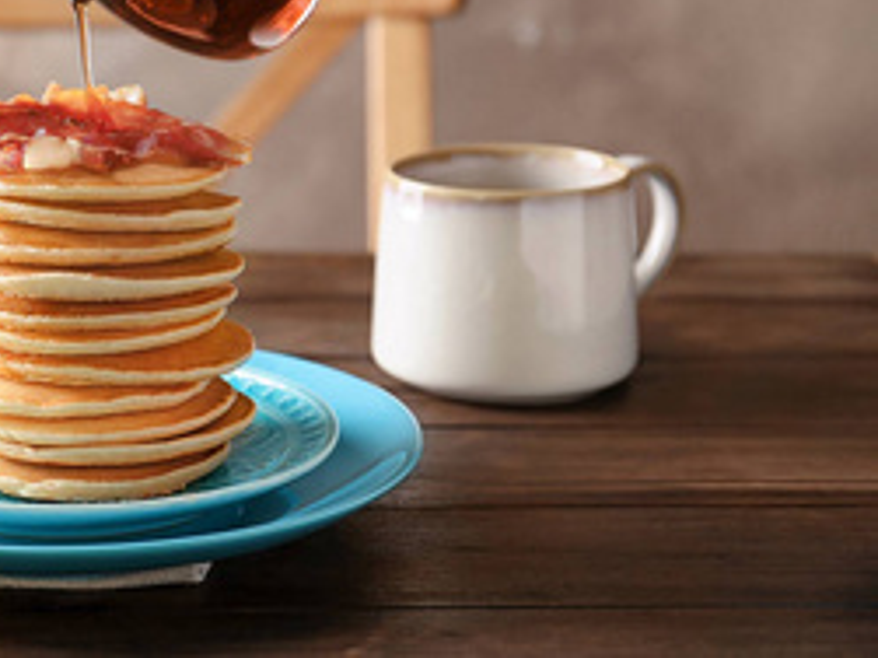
* **the white mug at pixel <515, 271> est. width (inches):** 4.5
* **nearer item, the white mug at pixel <515, 271> vs the pancake at pixel <92, 425>:** pancake
* **distance the white mug at pixel <515, 271> to the pancake at pixel <92, 425> (inches):** 9.7
